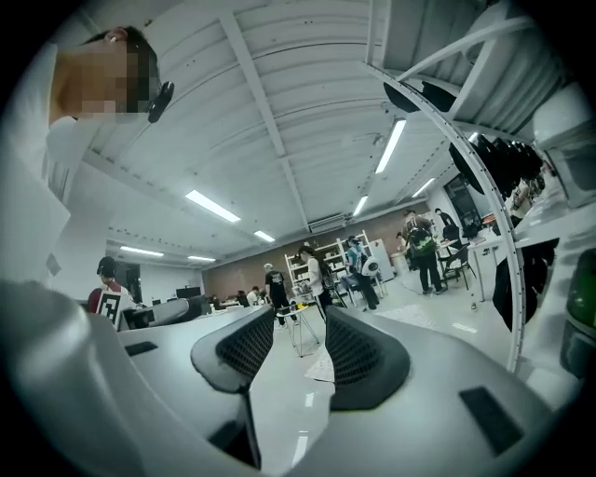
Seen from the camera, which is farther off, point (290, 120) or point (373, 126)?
point (373, 126)
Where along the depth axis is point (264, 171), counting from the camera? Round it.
8 ft
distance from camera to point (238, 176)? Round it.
8 ft
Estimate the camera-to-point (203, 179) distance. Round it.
7 ft
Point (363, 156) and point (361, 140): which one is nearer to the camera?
point (361, 140)
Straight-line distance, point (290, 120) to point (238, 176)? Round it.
4 ft
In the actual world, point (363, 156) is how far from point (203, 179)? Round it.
11 ft
